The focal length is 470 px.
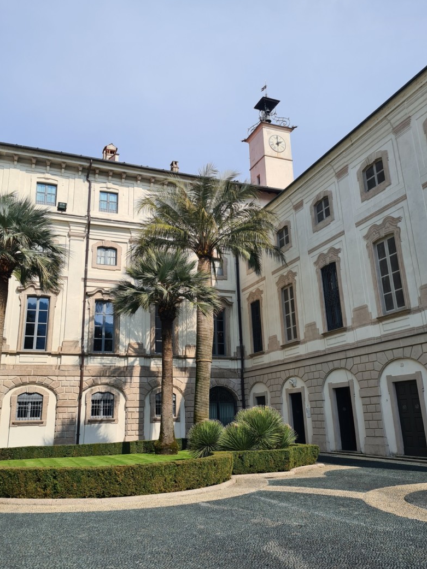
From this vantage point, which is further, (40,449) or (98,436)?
(98,436)

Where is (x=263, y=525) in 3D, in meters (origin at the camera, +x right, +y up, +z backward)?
(0.84, -4.03, -7.78)

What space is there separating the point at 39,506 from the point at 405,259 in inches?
570

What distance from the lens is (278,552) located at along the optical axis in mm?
6179

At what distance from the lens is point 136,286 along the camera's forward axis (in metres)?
20.0

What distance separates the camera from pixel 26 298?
969 inches

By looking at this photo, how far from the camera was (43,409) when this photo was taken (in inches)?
919

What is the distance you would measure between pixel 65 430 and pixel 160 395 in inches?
211

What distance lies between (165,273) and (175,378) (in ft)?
30.6

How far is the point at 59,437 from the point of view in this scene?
75.9 ft

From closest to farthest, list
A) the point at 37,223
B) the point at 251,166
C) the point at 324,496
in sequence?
the point at 324,496 < the point at 37,223 < the point at 251,166

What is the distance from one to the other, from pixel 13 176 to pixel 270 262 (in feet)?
50.1

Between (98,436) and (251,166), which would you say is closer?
(98,436)

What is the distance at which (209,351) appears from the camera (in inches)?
753

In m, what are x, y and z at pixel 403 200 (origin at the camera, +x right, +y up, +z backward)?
(7.28, 3.21, -18.05)

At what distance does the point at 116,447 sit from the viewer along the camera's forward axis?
70.1 feet

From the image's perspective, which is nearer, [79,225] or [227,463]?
[227,463]

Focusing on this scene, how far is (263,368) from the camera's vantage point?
26.3 m

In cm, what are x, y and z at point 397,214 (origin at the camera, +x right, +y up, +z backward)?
(715, 273, -1830)

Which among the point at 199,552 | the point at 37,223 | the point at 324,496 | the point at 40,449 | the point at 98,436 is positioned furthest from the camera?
the point at 98,436

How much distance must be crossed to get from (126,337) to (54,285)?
9.42m

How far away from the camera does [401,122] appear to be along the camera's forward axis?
60.8ft

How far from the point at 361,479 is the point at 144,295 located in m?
10.2
